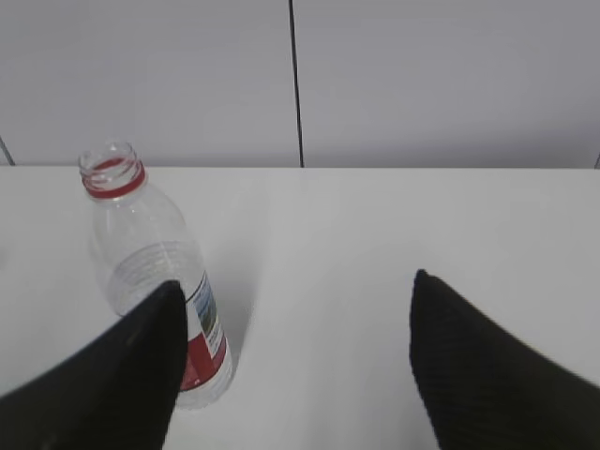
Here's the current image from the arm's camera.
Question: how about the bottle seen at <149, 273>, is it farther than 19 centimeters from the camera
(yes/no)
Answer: yes

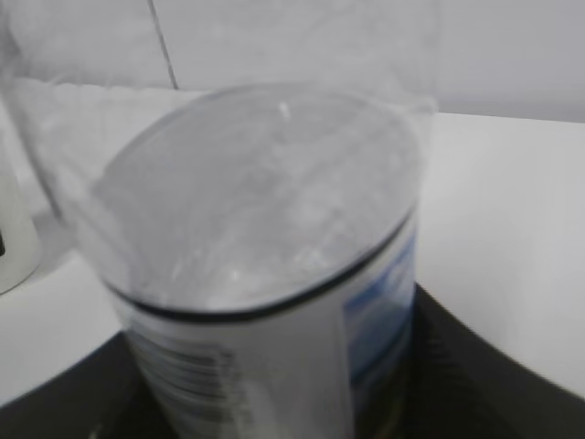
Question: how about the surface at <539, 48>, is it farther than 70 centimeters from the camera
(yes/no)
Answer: no

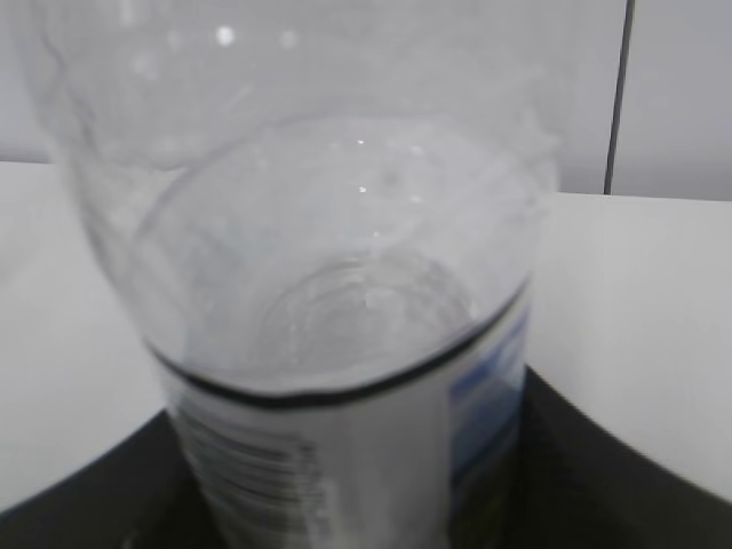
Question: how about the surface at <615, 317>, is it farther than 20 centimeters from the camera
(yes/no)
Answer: yes

